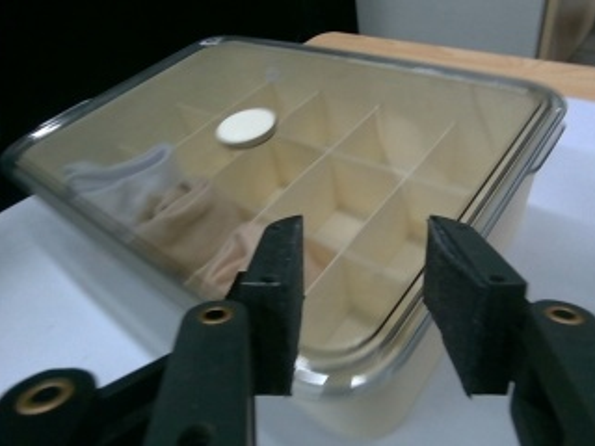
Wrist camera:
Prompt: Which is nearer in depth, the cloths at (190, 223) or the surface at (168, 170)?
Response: The cloths at (190, 223), it seems.

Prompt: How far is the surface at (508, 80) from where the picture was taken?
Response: It's roughly 217mm from the lens.

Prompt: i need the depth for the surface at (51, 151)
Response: That's 298mm.

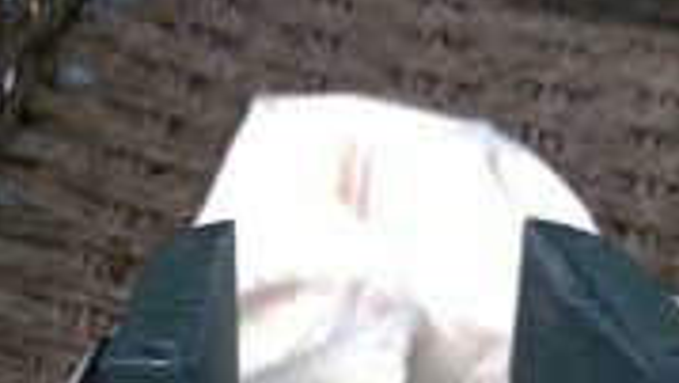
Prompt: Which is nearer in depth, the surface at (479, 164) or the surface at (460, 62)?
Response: The surface at (479, 164), it seems.

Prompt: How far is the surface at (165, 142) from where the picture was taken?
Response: It's roughly 176mm from the lens.

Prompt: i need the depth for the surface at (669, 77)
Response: That's 182mm.

